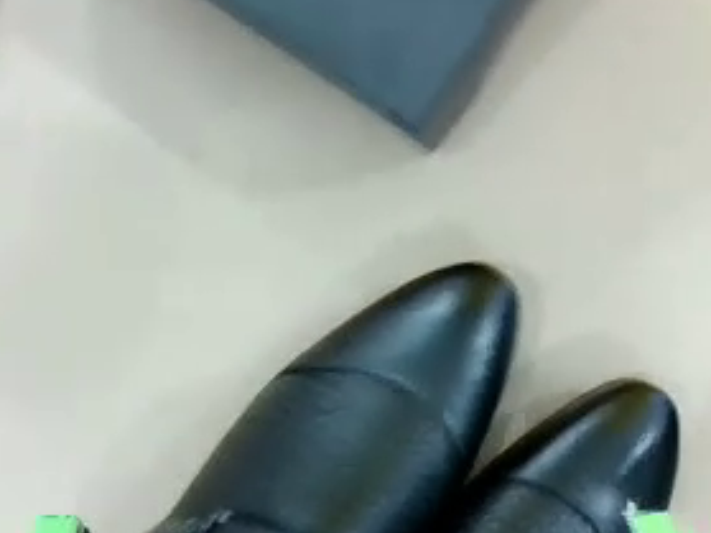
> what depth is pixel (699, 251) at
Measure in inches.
15.5 in
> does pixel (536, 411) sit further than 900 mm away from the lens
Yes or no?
no
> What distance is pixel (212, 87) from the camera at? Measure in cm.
42.2 cm
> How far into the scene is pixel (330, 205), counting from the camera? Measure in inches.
16.0 in
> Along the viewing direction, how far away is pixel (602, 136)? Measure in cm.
40.9 cm
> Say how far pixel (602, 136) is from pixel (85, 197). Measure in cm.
23.9 cm
